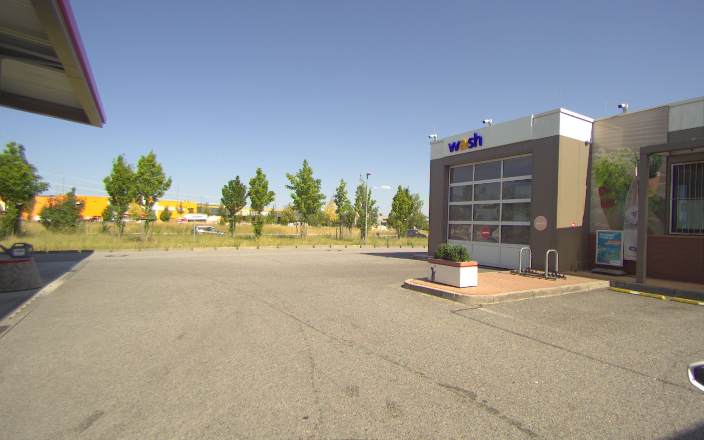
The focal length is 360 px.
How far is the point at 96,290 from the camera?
7.11 m

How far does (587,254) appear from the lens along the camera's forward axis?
10.8m

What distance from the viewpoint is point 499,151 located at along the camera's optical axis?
11562mm

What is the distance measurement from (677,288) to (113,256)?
1664 centimetres

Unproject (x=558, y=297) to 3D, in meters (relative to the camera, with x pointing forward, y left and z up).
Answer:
(6.98, -3.95, -1.39)

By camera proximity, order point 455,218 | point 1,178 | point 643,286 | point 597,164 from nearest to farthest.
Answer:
1. point 643,286
2. point 597,164
3. point 455,218
4. point 1,178

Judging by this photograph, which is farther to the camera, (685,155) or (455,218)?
(455,218)

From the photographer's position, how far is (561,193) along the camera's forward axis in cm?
1020

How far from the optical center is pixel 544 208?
1026cm

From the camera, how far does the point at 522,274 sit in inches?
349

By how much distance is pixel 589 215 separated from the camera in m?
10.8

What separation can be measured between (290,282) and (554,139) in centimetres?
811

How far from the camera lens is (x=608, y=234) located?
9.90 m

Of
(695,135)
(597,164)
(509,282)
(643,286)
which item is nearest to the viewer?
(509,282)

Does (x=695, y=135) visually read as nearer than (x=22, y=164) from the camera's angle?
Yes

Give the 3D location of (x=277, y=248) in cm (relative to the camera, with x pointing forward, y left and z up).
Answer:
(1796, 383, -126)

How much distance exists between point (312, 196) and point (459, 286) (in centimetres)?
2392

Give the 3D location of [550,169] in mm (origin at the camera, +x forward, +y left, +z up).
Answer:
(10120, -5498, 1439)

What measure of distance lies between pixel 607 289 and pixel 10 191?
1114 inches

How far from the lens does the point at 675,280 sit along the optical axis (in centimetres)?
839

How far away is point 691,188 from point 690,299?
5662mm

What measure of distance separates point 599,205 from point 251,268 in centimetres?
1032

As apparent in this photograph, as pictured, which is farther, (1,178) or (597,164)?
(1,178)
